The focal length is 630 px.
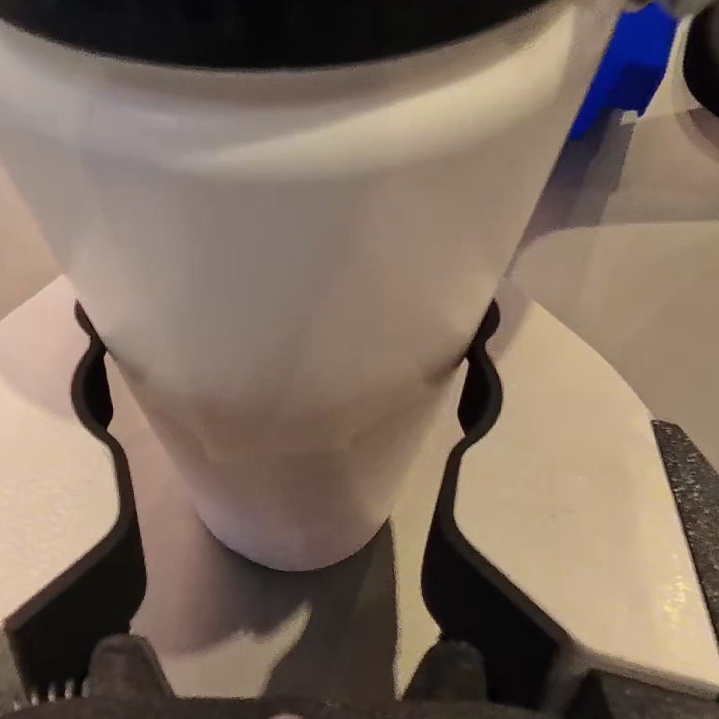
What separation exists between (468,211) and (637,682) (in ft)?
0.157

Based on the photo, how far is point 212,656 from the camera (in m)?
0.194

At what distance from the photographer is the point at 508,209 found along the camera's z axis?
73 millimetres

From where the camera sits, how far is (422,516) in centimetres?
22.0

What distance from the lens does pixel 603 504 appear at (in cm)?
8.1

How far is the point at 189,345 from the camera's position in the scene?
0.081 meters

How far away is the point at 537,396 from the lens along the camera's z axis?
97 millimetres

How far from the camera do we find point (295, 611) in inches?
7.95

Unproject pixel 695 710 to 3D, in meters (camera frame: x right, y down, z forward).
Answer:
(0.029, 0.031, 0.063)

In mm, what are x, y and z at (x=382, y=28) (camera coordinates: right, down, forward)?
(1, -26, 47)

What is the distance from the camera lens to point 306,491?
126mm

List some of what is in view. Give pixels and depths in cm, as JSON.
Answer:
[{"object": "white bottle", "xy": [275, 252], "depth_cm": 6.3}]
